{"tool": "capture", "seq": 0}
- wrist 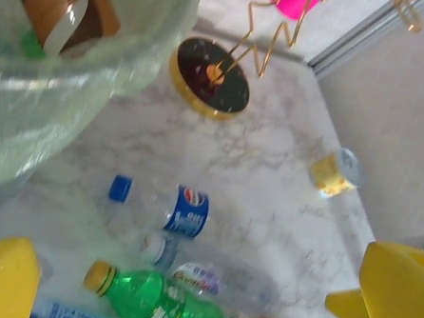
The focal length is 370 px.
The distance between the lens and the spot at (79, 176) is 42.8 cm.
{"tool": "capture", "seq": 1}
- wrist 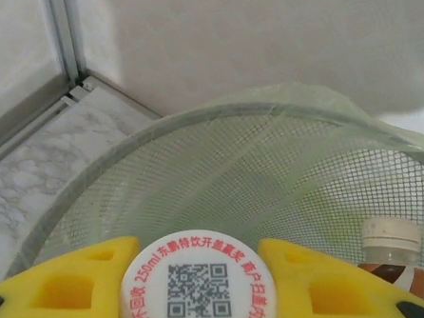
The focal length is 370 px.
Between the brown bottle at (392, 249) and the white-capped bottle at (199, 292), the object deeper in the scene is the brown bottle.
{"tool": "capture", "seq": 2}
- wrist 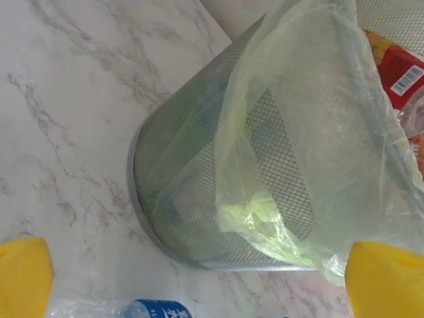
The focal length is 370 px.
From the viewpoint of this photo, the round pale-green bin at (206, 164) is 31.7 cm away.
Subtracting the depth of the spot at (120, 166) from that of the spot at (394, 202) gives -21.3 cm.
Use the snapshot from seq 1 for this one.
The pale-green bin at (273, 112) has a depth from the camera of 22.3 cm.
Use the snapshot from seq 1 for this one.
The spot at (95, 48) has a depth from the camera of 54.7 cm.
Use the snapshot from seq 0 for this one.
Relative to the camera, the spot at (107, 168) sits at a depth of 45.5 cm.
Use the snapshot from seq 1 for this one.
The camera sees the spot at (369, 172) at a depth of 23.9 cm.
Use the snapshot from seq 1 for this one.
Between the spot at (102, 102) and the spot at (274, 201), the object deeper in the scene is the spot at (102, 102).
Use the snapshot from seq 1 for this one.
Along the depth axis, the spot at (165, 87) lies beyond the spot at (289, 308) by 45.5 cm.
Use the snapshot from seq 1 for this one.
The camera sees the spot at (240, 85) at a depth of 43.9 cm.
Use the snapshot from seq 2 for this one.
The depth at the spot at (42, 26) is 38.9 cm.
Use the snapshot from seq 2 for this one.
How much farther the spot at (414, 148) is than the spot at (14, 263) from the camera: 25.3 cm.
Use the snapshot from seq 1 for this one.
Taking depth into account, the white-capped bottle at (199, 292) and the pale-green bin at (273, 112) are 16.8 cm apart.
